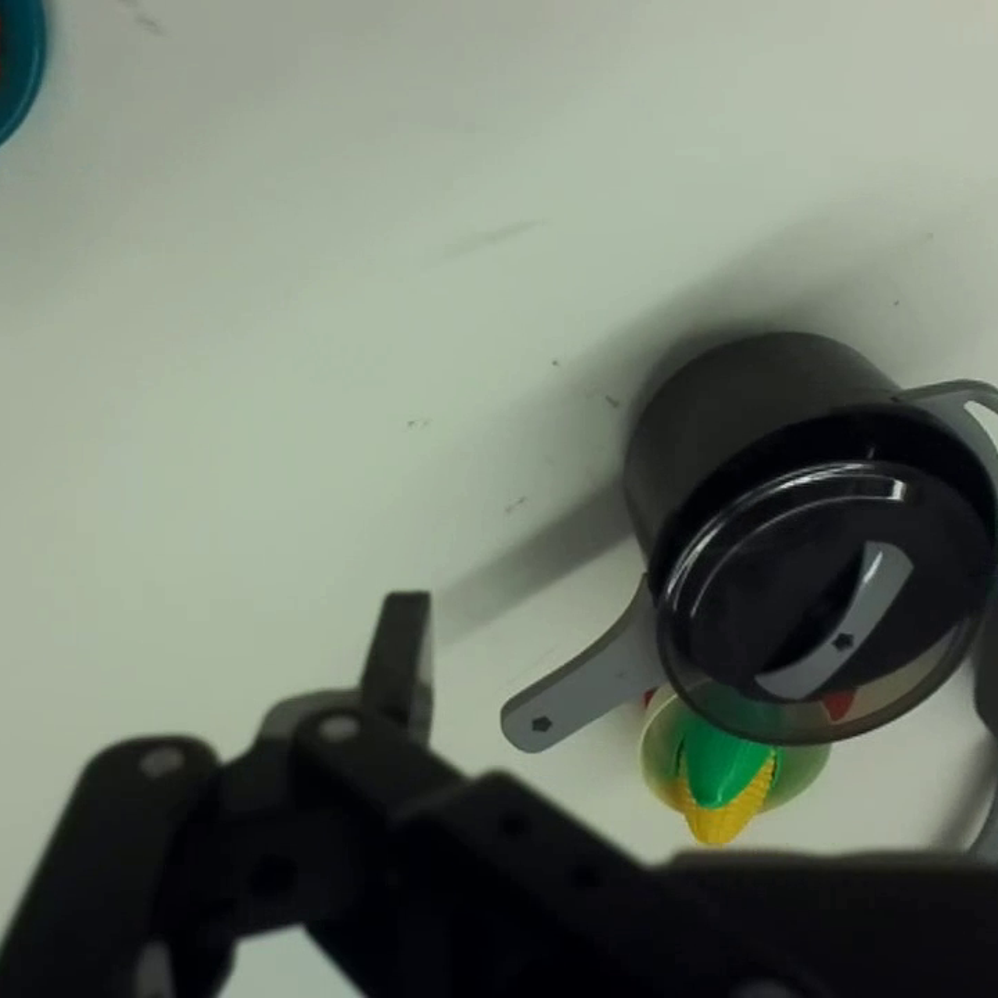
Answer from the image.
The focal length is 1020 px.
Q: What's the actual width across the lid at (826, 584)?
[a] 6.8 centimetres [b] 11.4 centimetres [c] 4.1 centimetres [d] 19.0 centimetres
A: b
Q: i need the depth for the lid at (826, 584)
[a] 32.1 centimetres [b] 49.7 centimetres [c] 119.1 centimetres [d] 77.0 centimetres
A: a
